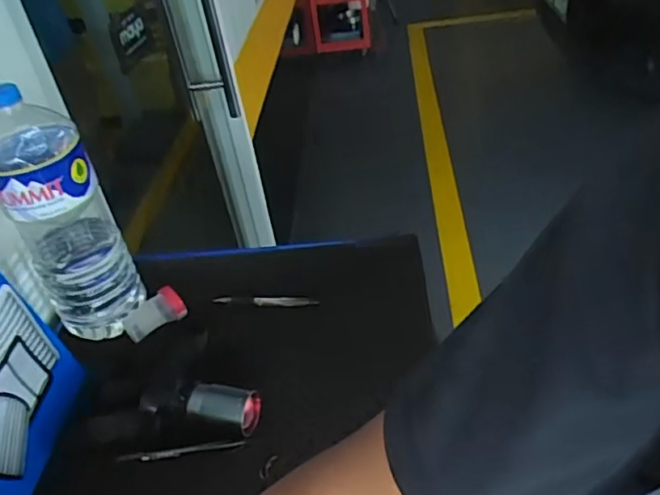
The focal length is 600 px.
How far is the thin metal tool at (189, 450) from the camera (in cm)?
58.5
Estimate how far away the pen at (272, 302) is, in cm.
74.3
